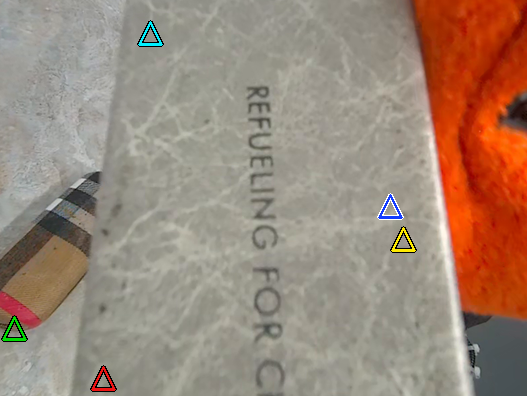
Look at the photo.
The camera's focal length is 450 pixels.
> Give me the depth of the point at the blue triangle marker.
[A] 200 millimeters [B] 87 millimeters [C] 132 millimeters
[B]
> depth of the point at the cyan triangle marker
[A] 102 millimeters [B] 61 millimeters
[A]
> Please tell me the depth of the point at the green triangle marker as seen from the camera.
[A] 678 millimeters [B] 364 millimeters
[B]
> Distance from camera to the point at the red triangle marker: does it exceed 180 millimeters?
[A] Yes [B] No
[B]
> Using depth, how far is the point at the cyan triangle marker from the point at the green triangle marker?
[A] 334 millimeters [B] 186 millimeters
[A]
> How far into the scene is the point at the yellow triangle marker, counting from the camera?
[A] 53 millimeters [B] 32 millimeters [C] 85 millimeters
[C]
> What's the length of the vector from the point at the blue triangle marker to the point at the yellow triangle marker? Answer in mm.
6 millimeters
